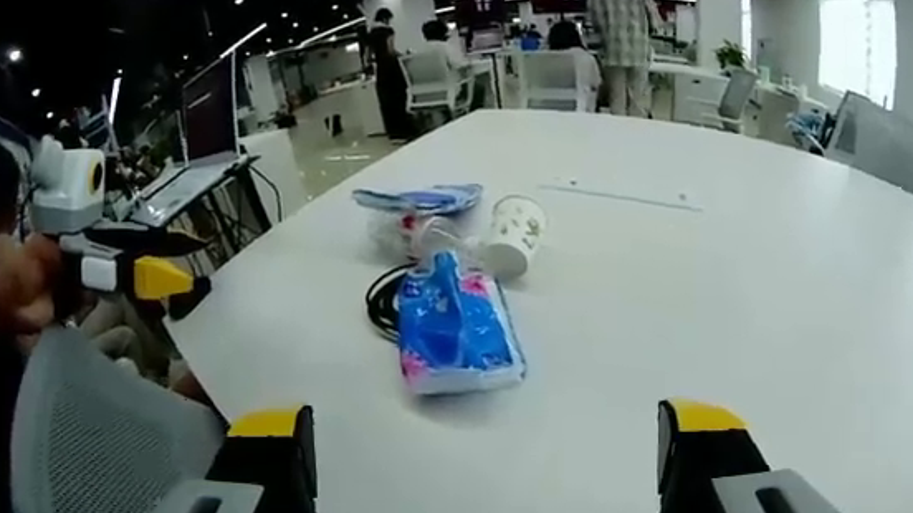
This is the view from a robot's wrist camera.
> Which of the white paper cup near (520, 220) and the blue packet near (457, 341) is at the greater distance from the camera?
The white paper cup
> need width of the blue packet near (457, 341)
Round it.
About 10 cm
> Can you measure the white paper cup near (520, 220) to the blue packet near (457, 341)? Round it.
About 17 cm
